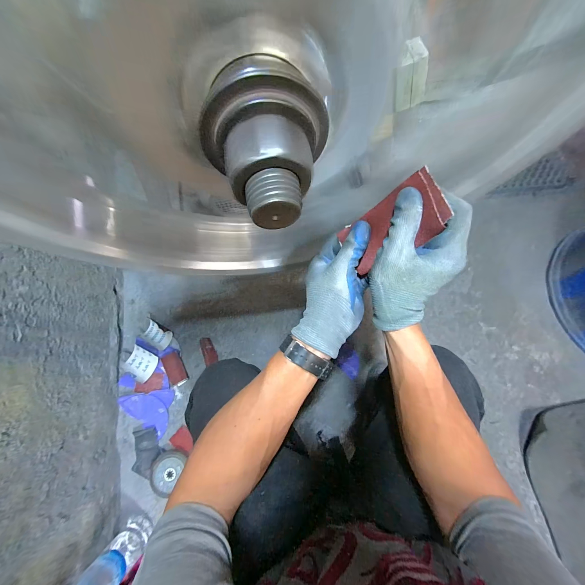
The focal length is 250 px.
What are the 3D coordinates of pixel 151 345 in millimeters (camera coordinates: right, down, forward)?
(-429, 161, 769)

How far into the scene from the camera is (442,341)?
2.687ft

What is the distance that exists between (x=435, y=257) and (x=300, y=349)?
0.169m

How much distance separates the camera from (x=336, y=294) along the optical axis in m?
0.282

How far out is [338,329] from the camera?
29.2cm

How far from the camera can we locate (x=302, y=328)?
29.9 cm

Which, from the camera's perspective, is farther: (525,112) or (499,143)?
(499,143)

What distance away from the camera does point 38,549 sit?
1.533 ft

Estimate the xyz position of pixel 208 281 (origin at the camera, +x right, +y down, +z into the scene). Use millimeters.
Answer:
(-284, -38, 853)

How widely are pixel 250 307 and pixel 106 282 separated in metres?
0.438

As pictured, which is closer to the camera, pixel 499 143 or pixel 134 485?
pixel 499 143

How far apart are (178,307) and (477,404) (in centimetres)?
80.5

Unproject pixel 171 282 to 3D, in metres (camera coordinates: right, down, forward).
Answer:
(-0.408, -0.034, 0.849)

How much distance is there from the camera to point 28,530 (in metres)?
0.455

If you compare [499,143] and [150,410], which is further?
[150,410]

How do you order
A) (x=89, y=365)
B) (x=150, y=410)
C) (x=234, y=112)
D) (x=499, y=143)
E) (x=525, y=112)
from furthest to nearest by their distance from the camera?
(x=150, y=410) > (x=89, y=365) > (x=499, y=143) > (x=525, y=112) > (x=234, y=112)

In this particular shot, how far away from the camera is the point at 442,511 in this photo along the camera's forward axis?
0.935ft

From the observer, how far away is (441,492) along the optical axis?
28.4cm

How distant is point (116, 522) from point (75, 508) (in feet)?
0.477

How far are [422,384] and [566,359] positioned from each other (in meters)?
0.878

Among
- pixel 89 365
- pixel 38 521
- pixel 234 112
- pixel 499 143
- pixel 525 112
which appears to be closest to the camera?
pixel 234 112

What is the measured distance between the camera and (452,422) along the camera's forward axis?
11.06 inches

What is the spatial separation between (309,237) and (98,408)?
2.349ft
